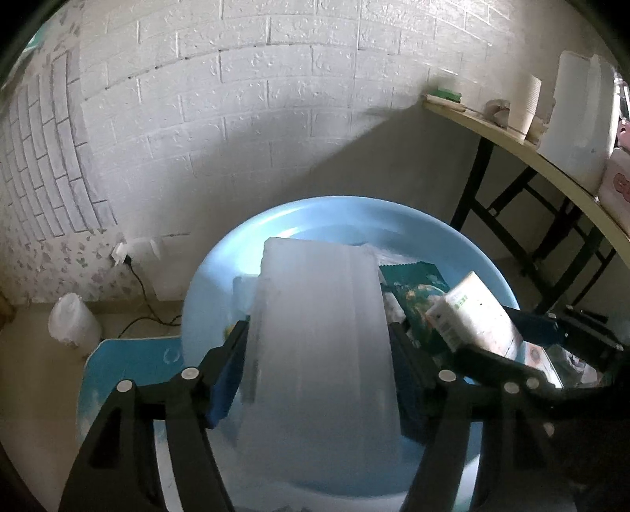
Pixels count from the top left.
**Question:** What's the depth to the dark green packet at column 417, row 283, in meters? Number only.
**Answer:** 0.170

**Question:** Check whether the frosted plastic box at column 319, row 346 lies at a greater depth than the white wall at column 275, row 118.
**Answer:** no

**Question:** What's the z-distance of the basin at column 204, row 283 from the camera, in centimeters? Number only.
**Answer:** 15.5

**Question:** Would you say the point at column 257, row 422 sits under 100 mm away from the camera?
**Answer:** yes

